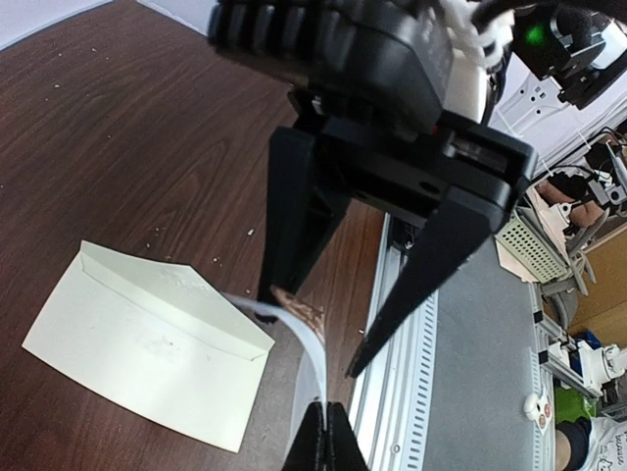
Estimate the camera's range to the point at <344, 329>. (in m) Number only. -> 0.395
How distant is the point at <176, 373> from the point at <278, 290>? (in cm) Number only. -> 20.5
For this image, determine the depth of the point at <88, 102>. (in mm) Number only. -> 341
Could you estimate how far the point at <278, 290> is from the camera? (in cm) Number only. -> 12.9
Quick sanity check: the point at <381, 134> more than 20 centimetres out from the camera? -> no
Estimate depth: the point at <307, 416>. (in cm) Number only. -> 8.2
